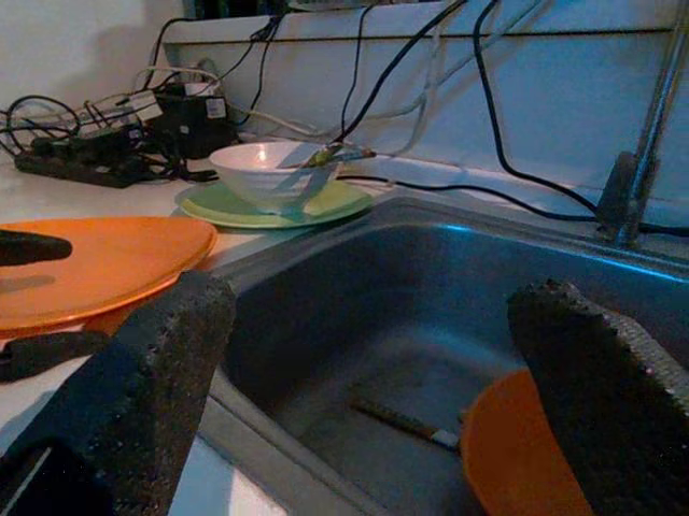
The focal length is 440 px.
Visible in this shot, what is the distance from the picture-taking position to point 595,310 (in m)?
0.08

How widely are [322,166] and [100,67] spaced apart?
0.66 meters

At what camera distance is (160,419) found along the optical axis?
6.6 centimetres

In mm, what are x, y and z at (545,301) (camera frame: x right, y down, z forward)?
(42, 11, 88)

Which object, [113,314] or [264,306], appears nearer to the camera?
[113,314]

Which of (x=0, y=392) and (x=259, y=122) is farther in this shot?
(x=259, y=122)

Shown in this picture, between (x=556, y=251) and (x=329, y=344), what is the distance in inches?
10.35

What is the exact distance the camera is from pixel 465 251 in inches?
20.07

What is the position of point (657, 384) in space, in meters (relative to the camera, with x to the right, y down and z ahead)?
(0.046, 0.020, 0.063)

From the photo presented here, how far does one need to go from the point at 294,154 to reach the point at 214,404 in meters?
0.41

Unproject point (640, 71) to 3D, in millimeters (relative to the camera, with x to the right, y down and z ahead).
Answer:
(292, -175, 421)

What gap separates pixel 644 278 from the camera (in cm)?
40.9

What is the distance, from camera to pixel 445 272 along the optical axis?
20.71 inches

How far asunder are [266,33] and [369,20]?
5.70 inches

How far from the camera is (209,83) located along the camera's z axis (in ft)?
2.69

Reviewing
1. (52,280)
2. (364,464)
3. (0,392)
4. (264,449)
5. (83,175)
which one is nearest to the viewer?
(264,449)

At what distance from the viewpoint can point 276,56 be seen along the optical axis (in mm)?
741

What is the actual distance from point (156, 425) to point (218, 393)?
0.20 meters

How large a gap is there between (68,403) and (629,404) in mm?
83

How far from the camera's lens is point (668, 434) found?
6.1cm

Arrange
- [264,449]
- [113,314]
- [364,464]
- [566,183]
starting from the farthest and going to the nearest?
[566,183], [364,464], [113,314], [264,449]

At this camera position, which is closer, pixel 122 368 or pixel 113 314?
pixel 122 368

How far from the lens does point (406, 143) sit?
0.64m
